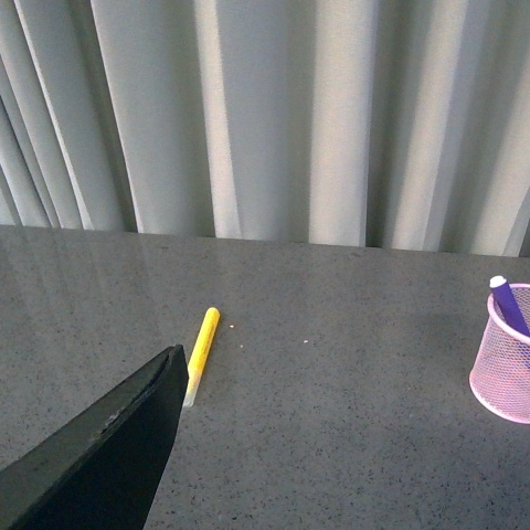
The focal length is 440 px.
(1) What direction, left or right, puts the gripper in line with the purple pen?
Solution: right
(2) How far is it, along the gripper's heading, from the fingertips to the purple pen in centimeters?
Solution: about 24.5 centimeters
